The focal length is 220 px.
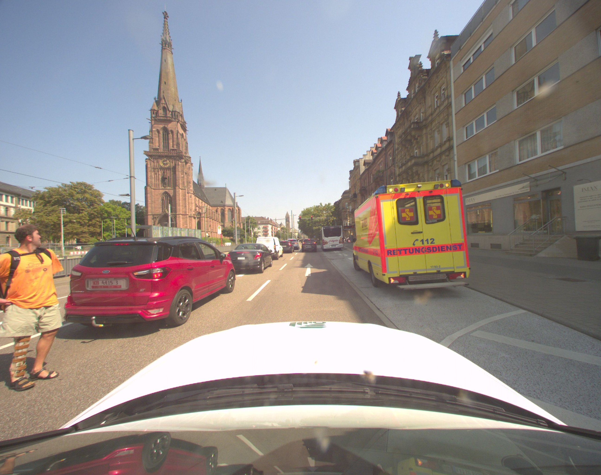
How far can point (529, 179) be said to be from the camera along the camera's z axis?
1336 centimetres

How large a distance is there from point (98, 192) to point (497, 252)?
87.1 meters

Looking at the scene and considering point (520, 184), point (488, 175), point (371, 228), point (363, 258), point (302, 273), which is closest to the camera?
point (371, 228)

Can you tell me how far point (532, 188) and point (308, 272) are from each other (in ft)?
46.5

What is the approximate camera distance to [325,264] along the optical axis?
1366 cm

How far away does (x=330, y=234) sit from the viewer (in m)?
27.1

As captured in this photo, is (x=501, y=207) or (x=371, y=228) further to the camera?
(x=501, y=207)

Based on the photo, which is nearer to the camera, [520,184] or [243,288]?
[243,288]

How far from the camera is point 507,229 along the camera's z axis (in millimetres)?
14972

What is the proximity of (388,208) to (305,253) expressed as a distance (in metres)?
16.5

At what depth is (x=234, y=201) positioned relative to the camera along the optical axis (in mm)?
34503

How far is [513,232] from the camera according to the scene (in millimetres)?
14556

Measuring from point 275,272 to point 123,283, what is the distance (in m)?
7.35

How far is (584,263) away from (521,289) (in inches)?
278

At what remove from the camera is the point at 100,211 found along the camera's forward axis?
60.0m

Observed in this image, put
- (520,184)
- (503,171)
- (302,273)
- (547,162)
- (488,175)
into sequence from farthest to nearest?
(488,175), (503,171), (520,184), (547,162), (302,273)

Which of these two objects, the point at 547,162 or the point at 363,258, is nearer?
the point at 363,258

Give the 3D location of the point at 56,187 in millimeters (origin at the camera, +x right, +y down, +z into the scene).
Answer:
(-62020, -12121, 56219)

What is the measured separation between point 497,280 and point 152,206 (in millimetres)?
91720

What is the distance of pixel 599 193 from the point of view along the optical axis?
10114 millimetres

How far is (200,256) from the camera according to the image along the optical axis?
4946 millimetres

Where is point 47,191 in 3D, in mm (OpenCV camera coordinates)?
(-64883, -11210, 56771)

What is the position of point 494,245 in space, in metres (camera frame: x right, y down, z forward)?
(13.56, 0.68, 16.04)
